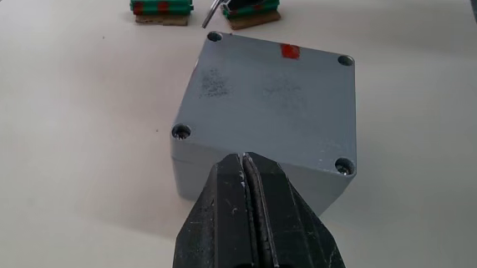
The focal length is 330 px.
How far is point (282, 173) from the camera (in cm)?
7.9
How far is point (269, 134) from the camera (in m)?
0.128
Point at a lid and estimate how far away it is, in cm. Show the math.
Pixel: (276, 104)
Edge pixels: (185, 96), (355, 107)
Size in the image = √((355 − 185)² + (107 − 96)²) = 170 px
Real size ≈ 7.1 cm
Distance from the camera = focal length × real size ÷ size in the image = 330 × 7.1 ÷ 170 = 13.8 cm
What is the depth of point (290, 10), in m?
0.263
